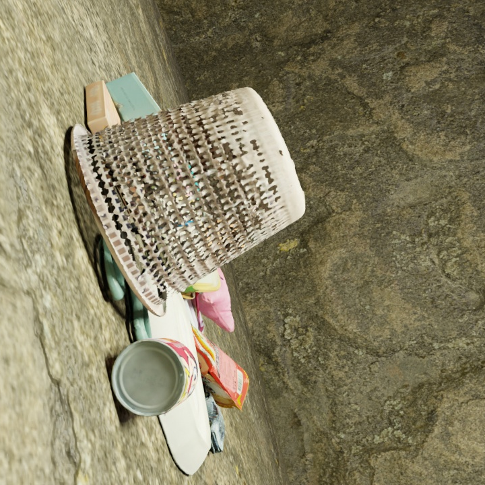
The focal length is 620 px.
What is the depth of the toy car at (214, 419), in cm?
92.8
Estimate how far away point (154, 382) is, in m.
0.536
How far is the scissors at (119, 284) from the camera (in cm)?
67.6
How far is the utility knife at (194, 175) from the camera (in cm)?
108.4
